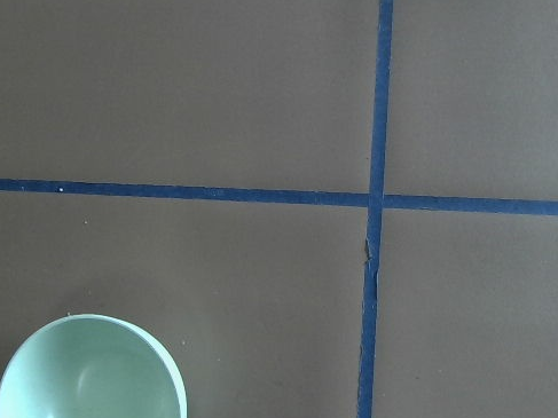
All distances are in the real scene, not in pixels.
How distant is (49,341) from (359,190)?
0.814 ft

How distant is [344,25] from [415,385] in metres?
0.271

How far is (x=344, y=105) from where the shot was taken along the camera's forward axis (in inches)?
15.84

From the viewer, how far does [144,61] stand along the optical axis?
1.409 feet

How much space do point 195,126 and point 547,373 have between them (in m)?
0.312

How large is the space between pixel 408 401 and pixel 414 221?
0.420 ft

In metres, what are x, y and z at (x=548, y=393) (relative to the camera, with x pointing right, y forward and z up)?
(0.184, 0.365, -0.126)

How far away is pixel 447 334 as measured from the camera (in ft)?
1.238

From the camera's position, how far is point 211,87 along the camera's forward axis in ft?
1.375

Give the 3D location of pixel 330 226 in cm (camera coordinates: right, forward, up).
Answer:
(3.8, 39.6, -1.3)

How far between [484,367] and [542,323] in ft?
0.164

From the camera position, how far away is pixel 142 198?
0.420m

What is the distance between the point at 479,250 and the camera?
379 mm

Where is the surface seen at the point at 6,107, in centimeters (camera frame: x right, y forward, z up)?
(-23.1, 44.5, 8.7)

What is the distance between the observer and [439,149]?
1.277 ft

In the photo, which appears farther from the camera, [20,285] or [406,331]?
[20,285]

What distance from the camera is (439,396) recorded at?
37.5 cm

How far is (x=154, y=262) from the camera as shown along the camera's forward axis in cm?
41.4

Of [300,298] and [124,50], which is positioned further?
[124,50]

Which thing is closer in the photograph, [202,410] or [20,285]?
[202,410]

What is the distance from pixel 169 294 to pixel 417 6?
0.951 ft
